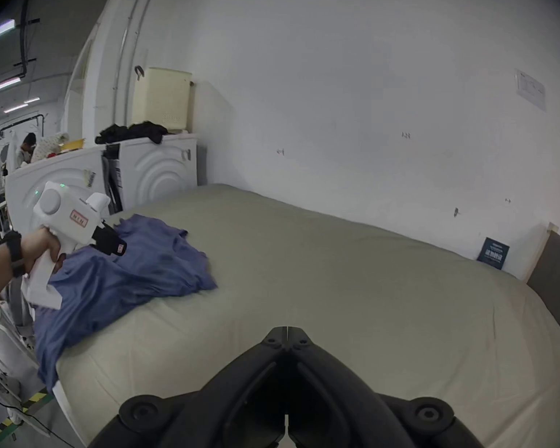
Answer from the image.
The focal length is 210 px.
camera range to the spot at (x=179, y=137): 45.0 in
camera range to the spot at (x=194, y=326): 13.6 in
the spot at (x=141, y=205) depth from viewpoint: 35.1 in
